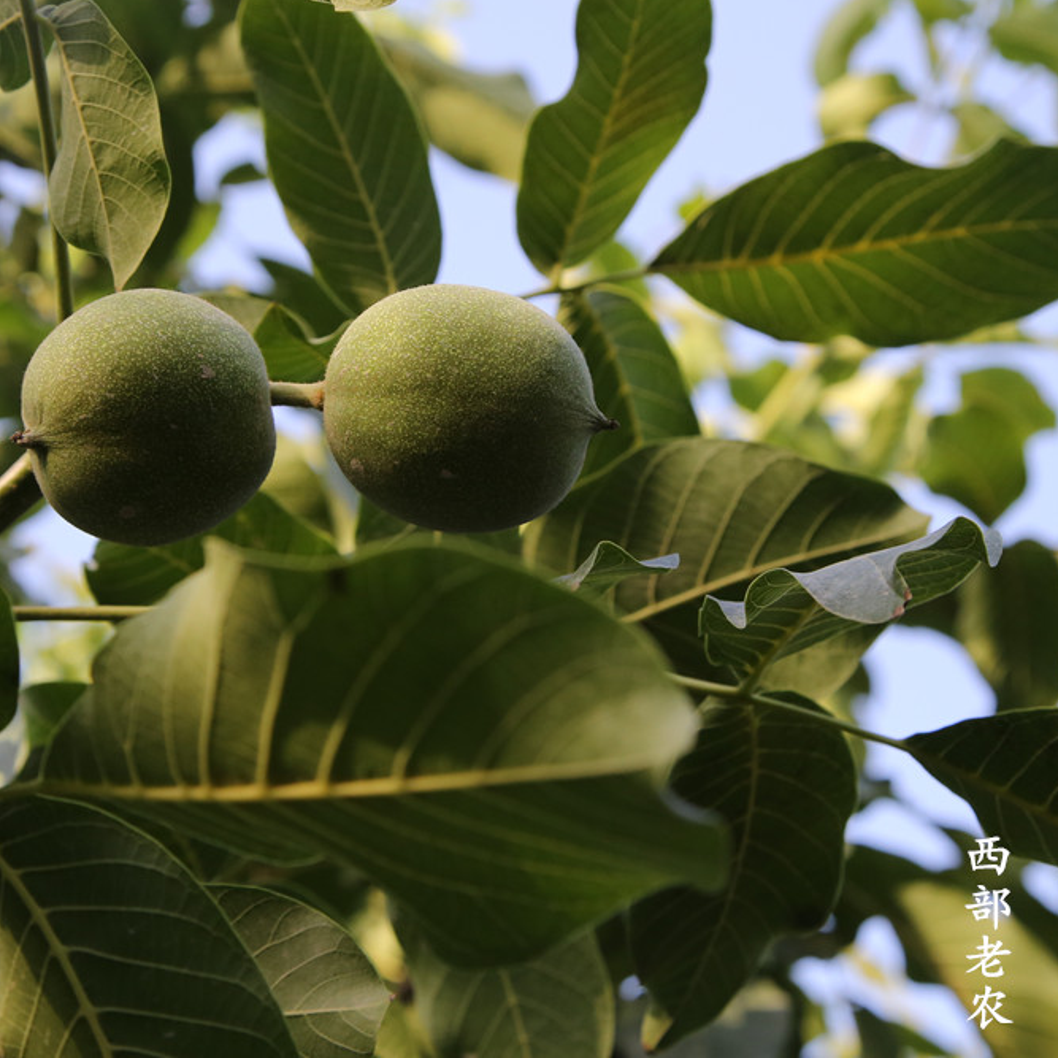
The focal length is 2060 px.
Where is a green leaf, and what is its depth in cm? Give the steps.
Location: (405, 736)
Endpoints: (95, 665), (714, 831)
Size in pixels = sqrt((714 - 95)**2 + (831 - 665)**2) = 641 px
Actual size ~ 9.1 cm
Distance from the camera = focal length * actual size / size in pixels = 2060 * 9.1 / 641 = 29.2 cm
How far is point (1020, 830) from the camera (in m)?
0.391
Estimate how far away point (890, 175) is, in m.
0.448
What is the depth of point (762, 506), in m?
0.426
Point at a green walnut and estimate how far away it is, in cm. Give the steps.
Location: (460, 406)
Endpoints: (327, 378), (613, 425)
Size in pixels = sqrt((613 - 327)**2 + (425 - 378)**2) = 290 px
Actual size ~ 5.3 cm
Distance from the camera = focal length * actual size / size in pixels = 2060 * 5.3 / 290 = 37.6 cm
